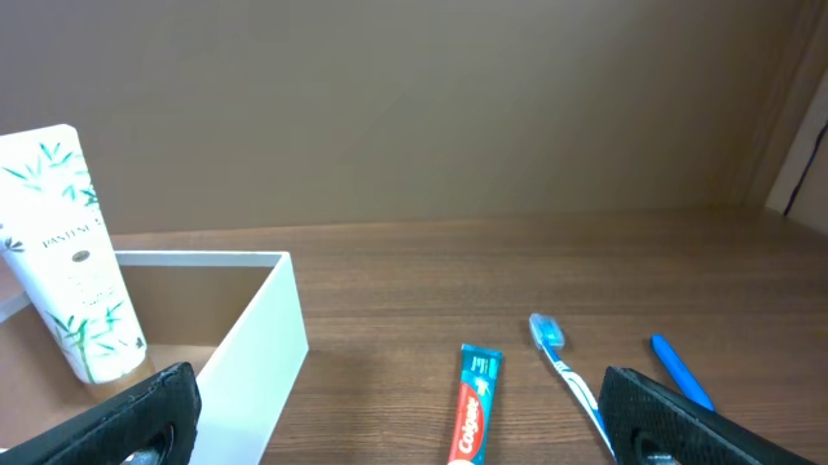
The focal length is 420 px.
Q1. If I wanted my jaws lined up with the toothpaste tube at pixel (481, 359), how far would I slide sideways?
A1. right: 5.8 cm

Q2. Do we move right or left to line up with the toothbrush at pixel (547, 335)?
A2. right

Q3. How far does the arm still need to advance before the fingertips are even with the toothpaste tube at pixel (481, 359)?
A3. approx. 20.1 cm

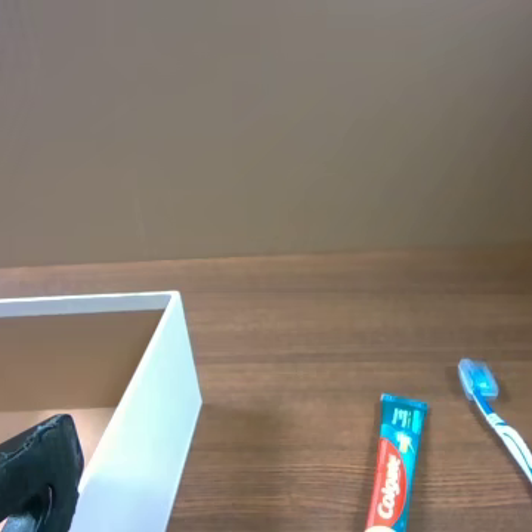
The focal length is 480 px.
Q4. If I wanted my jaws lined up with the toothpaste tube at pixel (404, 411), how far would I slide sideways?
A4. right: 5.8 cm

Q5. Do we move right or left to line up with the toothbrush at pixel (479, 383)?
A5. right

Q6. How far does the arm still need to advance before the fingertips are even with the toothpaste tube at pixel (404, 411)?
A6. approx. 20.1 cm

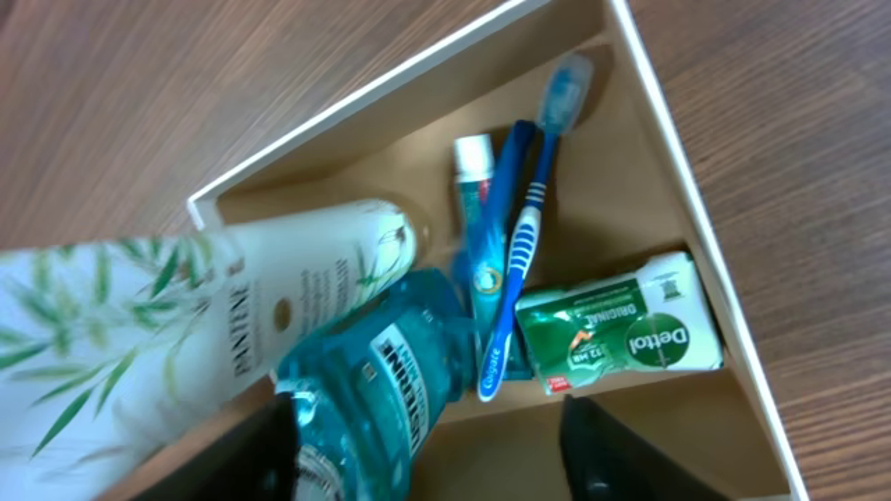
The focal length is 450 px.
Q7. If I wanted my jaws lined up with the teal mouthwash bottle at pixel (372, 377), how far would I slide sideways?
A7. left: 2.7 cm

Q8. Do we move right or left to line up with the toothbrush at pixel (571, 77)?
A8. right

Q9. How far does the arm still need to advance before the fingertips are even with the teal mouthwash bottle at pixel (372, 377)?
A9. approx. 6.8 cm

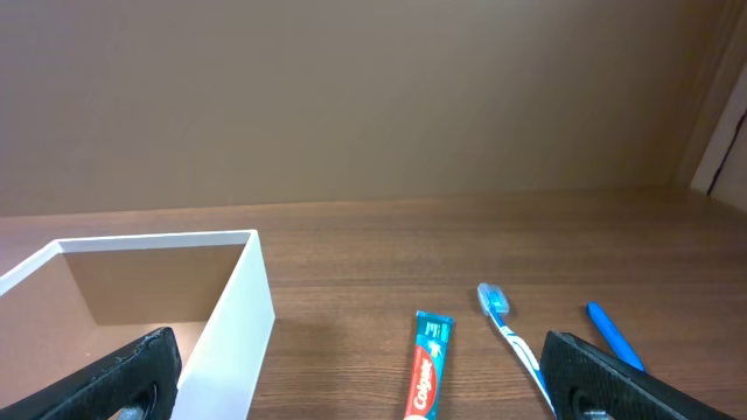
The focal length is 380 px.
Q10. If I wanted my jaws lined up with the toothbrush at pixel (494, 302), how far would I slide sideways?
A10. right: 12.1 cm

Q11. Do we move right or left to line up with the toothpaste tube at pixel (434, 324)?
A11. right

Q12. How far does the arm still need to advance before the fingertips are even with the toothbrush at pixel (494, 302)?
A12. approx. 22.9 cm

